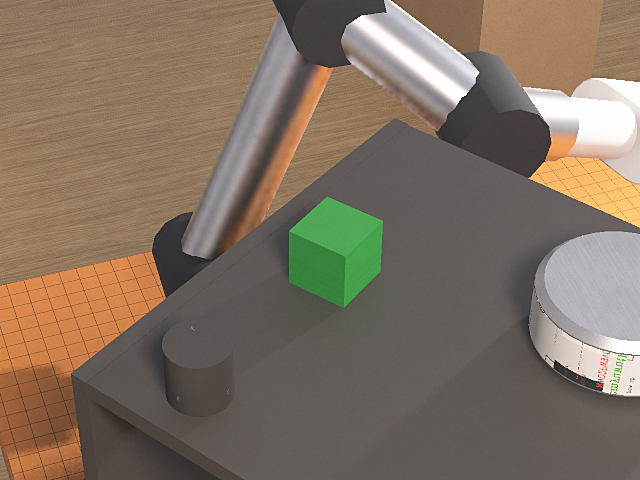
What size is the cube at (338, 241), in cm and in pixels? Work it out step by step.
Actual span ≈ 4.7 cm
Edges: (315, 294), (353, 208)
Apparent span = √((353 - 315)² + (294 - 208)²) = 94 px
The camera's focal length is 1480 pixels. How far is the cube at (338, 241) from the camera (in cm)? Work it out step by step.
Distance from the camera = focal length × actual span / apparent span = 1480 × 4.7 / 94 = 74.0 cm
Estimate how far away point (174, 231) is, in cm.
116.5
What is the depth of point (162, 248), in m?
1.165
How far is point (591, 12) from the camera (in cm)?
274.2
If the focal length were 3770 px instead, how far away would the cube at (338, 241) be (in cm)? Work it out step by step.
Distance from the camera = focal length × actual span / apparent span = 3770 × 4.7 / 94 = 188.5 cm
